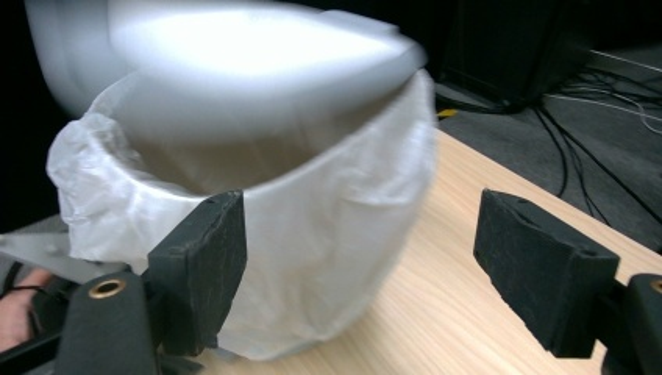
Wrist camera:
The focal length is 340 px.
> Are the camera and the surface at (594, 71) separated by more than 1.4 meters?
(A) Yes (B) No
A
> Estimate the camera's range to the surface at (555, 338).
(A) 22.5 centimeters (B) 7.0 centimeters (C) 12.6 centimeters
B
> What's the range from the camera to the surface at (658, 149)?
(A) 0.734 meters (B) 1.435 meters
B
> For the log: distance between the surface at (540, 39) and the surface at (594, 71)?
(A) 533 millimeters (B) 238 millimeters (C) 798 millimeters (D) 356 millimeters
C
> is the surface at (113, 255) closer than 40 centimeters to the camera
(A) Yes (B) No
A
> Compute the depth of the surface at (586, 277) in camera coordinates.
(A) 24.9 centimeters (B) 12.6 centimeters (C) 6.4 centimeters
C
